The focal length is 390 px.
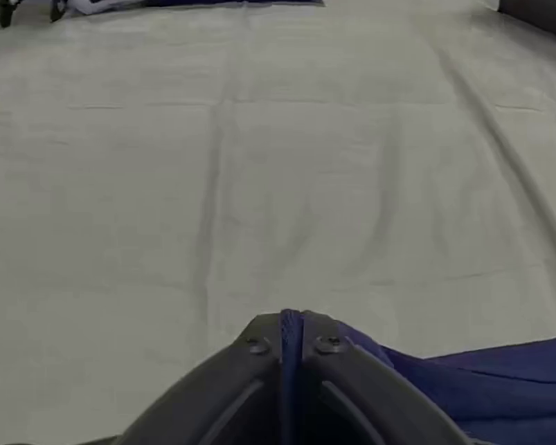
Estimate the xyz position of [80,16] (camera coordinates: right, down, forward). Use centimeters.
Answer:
(-35.1, -34.1, 56.3)

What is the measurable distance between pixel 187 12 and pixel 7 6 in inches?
15.13

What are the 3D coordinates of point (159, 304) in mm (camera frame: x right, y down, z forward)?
(-77, 55, 249)

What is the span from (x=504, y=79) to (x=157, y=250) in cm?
47.4

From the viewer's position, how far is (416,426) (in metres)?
0.069

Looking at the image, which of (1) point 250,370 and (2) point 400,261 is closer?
(1) point 250,370

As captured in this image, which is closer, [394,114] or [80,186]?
[80,186]

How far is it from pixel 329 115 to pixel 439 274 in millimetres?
195

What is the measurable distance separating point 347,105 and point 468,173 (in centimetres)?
14.3

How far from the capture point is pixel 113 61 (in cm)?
45.2

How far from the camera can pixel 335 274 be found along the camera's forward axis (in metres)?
0.266

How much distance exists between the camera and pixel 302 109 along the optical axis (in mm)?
386

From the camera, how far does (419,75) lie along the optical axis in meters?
0.439

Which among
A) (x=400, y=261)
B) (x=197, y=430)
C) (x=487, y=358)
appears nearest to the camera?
(x=197, y=430)

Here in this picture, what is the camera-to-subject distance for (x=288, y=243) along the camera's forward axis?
0.923ft

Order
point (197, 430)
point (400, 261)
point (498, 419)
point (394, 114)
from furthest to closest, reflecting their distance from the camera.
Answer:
point (394, 114) > point (400, 261) > point (498, 419) > point (197, 430)

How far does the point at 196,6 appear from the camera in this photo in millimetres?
575

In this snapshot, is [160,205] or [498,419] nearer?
[498,419]

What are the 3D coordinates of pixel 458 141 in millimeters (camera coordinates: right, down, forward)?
(180, -76, 358)

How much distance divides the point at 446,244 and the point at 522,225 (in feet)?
0.256

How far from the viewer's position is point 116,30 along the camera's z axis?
516 millimetres

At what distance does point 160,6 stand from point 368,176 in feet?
1.619

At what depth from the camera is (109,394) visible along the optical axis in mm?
209
